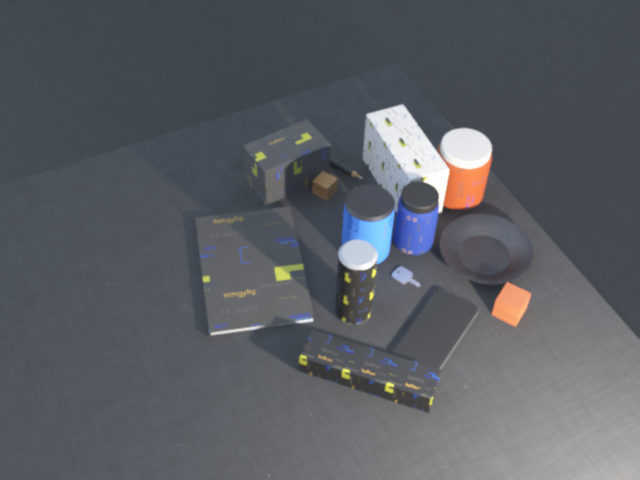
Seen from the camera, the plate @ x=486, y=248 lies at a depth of 1.37 metres.
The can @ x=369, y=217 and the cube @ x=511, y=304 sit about 0.24 metres from each other.
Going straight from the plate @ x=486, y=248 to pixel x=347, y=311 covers 0.26 metres.
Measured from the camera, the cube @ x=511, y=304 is 1.26 metres away.
